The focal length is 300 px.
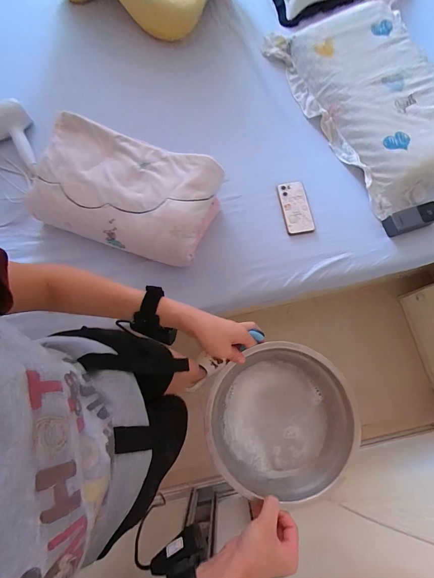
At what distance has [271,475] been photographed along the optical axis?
1.568 feet

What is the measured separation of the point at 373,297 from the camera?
1.49m

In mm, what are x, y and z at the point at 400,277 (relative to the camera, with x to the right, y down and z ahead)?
(864, -53, 1419)

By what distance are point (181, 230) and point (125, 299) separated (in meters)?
0.33

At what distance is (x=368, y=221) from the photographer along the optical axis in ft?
2.90

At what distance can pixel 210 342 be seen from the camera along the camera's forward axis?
433 mm

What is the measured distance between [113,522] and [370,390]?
4.508 feet

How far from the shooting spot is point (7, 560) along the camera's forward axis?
0.19 metres

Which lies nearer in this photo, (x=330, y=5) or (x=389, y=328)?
(x=330, y=5)

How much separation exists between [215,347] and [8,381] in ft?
0.85

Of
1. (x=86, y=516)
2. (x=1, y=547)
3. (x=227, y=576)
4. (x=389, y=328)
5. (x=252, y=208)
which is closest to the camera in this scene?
(x=1, y=547)

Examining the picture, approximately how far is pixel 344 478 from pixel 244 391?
0.56m

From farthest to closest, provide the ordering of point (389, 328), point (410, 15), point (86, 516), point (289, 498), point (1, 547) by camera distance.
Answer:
point (389, 328) > point (410, 15) > point (289, 498) > point (86, 516) > point (1, 547)

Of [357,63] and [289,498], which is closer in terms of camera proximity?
[289,498]

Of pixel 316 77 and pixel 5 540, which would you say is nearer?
pixel 5 540

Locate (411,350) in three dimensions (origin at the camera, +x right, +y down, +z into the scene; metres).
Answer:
(0.897, 0.283, 1.397)

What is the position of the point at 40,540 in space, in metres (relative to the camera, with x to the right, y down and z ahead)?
(-0.125, 0.179, 0.215)

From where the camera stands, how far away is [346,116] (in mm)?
906

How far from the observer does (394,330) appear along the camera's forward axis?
1.45 metres

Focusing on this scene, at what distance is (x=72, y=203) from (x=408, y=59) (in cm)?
107.8

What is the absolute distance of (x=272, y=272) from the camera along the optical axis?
2.771 feet

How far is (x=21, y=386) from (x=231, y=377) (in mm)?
333

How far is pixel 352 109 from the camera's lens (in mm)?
894
